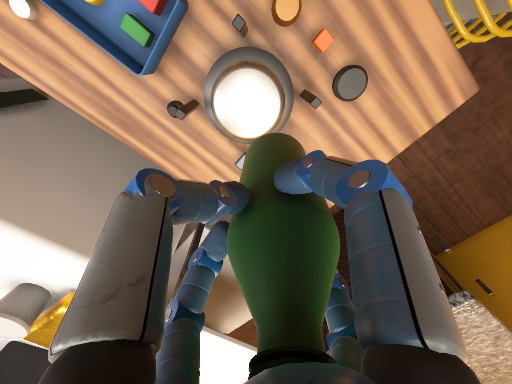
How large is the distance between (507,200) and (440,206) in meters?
0.48

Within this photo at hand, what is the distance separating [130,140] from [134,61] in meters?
0.18

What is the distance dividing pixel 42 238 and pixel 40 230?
1.9 centimetres

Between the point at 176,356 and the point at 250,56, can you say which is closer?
the point at 176,356

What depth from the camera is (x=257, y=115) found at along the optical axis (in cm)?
41.5

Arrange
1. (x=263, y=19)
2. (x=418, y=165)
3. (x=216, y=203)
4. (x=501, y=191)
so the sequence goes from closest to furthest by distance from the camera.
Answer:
1. (x=216, y=203)
2. (x=263, y=19)
3. (x=418, y=165)
4. (x=501, y=191)

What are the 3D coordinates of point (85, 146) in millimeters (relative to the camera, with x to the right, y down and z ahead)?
(-537, -143, 678)

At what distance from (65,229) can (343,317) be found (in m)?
0.60

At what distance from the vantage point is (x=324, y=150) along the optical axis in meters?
0.53

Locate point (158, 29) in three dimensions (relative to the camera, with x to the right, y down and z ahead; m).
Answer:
(-0.184, -0.306, 0.405)

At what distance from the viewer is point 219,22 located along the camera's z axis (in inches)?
15.83

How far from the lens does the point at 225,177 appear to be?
573 mm

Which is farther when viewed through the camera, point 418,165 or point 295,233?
point 418,165

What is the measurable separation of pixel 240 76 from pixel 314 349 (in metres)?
0.40

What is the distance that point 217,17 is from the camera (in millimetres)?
398

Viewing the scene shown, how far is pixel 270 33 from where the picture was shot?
410mm

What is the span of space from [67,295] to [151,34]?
1.901ft

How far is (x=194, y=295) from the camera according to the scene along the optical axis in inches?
4.66

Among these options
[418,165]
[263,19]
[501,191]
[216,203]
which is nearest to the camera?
[216,203]

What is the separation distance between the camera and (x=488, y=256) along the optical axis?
1.66 meters

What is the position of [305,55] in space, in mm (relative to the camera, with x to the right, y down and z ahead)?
(99, -272, 429)

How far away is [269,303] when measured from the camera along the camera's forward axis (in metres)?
0.09

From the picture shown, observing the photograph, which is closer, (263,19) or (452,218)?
(263,19)
